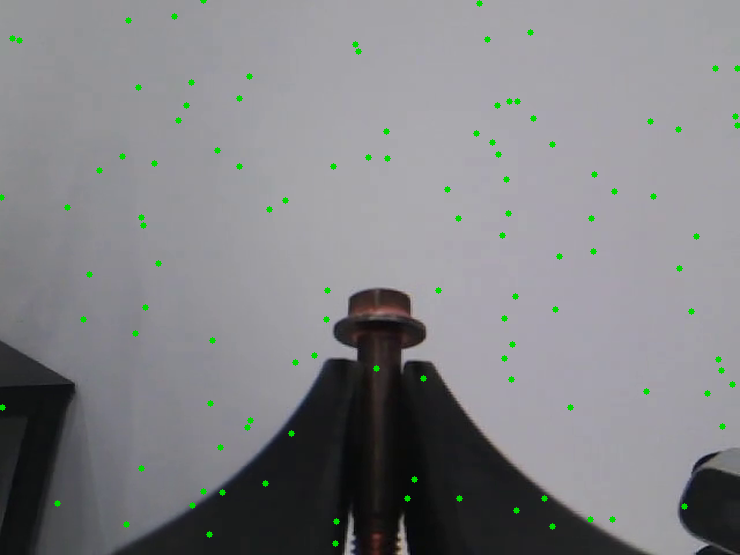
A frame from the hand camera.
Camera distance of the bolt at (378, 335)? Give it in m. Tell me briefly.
0.122 m or so.
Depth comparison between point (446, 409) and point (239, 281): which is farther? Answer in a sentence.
Point (239, 281) lies farther out.
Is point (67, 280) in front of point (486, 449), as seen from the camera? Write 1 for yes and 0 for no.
0
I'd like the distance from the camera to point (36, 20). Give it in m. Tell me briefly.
Roughly 1.569 m from the viewpoint.
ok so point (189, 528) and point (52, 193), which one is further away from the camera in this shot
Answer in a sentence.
That would be point (52, 193).
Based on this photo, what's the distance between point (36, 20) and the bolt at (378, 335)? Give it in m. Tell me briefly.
1.831 m or so.
